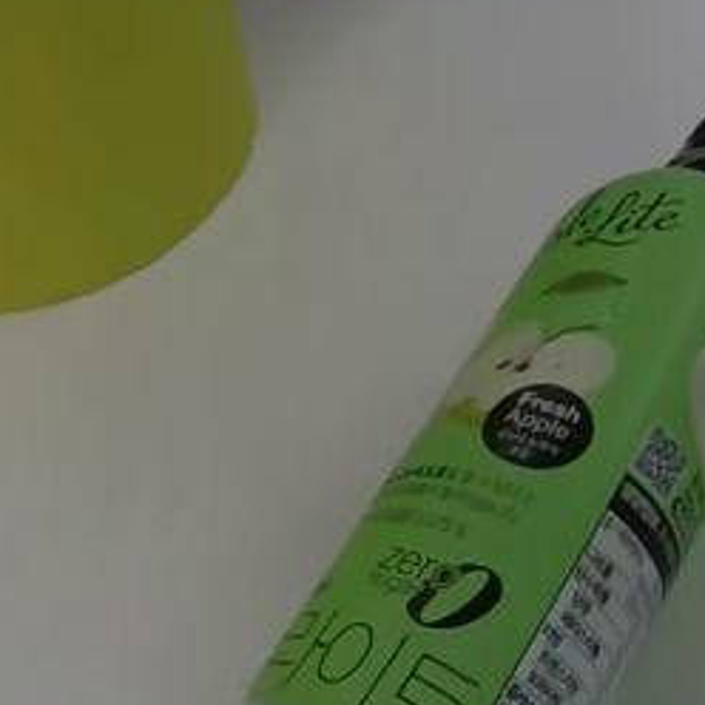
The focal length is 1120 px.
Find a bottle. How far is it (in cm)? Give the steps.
Position in the image: (555, 527)
Opposite edges: (437, 406), (695, 539)
Span in the image = √((695 − 437)² + (539 − 406)²) = 290 px
Real span ≈ 6.0 cm
Depth = focal length × real span ÷ span in the image = 1120 × 6.0 ÷ 290 = 23.2 cm
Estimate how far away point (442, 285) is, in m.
0.34
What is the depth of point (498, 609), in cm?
20.5
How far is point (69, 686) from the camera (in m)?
0.29
